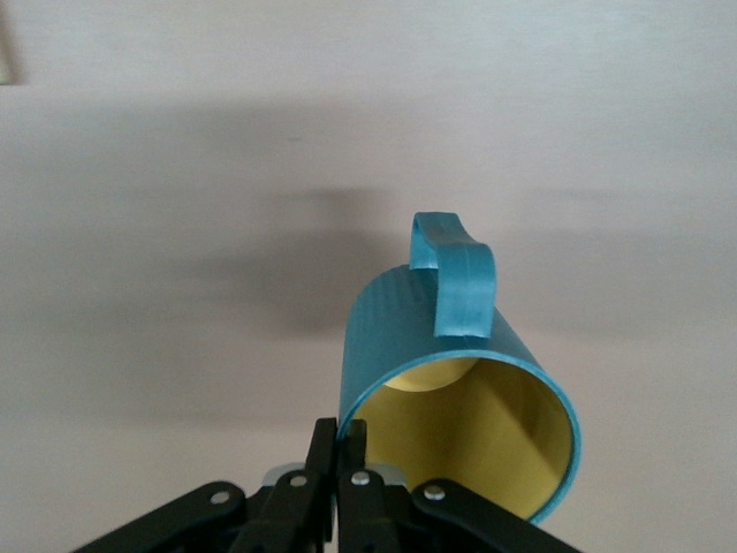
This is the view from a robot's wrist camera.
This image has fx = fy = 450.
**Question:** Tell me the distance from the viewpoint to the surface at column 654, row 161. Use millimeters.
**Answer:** 283 mm

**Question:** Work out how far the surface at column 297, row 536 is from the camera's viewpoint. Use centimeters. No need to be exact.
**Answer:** 9 cm

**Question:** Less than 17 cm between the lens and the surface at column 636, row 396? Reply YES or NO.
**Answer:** NO

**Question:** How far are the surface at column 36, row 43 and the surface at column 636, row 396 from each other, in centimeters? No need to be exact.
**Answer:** 50 cm

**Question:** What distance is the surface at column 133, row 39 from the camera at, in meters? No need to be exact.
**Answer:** 0.27 m

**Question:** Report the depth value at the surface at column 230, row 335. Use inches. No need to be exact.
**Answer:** 14 in

